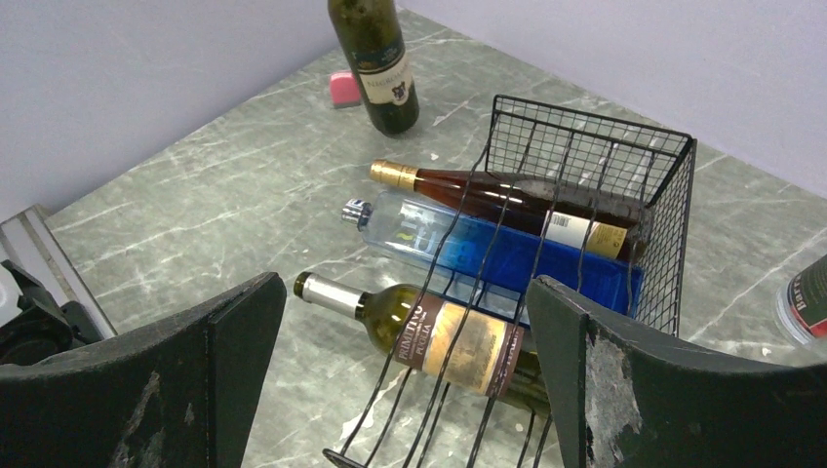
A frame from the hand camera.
fingertips to the dark bottle at pixel 366,23: 15.3 inches
Euclidean distance to the gold foil cap from fingertips: 15.0 inches
